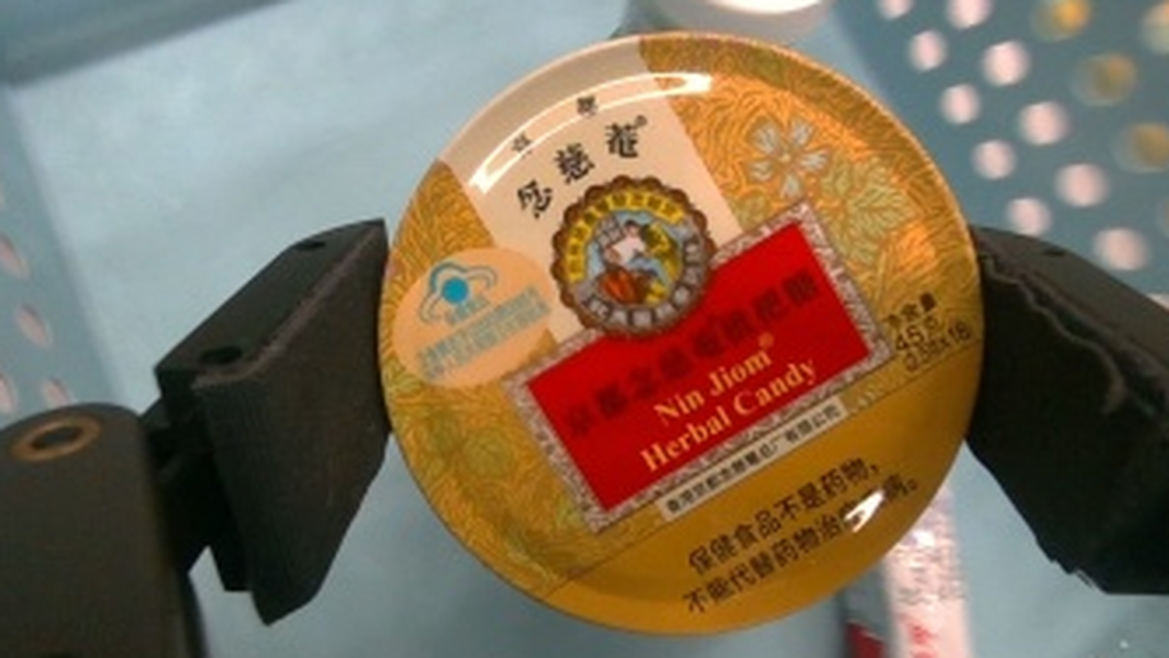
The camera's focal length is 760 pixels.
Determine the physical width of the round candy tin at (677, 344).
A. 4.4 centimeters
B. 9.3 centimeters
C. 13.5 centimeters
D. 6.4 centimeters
D

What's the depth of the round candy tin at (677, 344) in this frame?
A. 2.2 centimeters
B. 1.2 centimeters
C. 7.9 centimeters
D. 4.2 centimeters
C

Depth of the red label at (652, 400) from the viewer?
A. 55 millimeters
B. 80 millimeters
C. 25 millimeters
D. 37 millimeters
B

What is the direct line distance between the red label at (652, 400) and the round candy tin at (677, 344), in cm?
0.6 centimeters.

